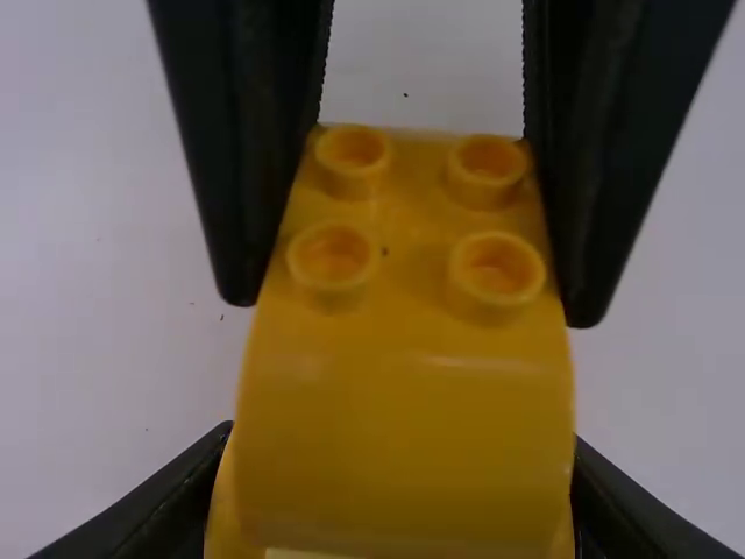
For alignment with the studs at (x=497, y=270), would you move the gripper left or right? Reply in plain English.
Relative to the gripper, the studs at (x=497, y=270) is on the right.
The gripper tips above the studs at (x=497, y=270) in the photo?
No.
